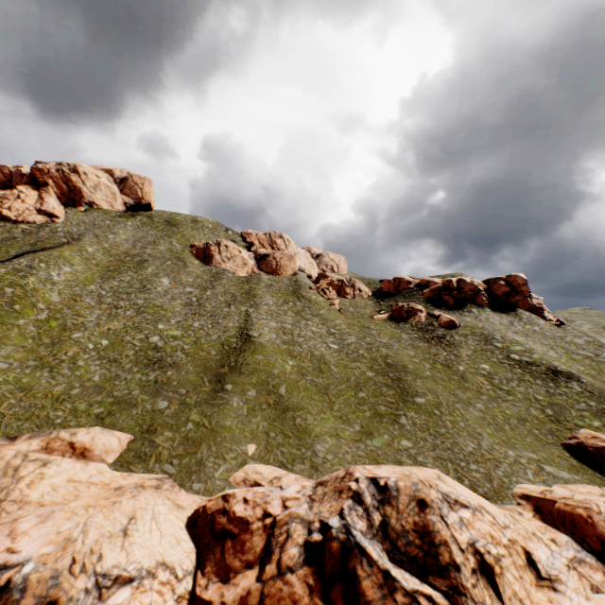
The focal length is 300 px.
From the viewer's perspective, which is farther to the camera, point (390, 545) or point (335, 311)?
point (335, 311)

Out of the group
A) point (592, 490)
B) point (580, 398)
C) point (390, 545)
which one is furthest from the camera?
point (580, 398)

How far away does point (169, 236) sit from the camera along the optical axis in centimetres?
7475

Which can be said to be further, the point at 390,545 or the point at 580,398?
the point at 580,398

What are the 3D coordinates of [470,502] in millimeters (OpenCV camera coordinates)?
(9178, 10936, 16547)

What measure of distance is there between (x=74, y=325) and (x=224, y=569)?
37.0 metres

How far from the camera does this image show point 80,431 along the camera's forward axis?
23594 mm

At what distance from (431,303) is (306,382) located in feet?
117

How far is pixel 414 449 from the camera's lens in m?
26.5

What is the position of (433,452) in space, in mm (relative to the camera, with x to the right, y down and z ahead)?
(11375, 13017, 26281)

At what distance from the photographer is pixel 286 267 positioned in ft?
225

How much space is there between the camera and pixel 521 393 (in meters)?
36.2

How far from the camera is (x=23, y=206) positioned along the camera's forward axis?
64.9 metres

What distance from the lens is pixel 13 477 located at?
740 inches

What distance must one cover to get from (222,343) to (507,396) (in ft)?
117

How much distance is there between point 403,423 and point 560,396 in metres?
21.3

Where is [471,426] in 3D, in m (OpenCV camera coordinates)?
(16.50, 12.15, 29.58)

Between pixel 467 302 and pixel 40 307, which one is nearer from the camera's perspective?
pixel 40 307

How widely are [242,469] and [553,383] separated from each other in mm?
38822

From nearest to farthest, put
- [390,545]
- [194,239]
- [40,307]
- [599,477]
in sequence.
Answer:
1. [390,545]
2. [599,477]
3. [40,307]
4. [194,239]

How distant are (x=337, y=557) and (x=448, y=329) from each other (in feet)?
142

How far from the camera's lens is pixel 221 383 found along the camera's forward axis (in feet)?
108

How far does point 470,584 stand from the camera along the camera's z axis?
13117mm
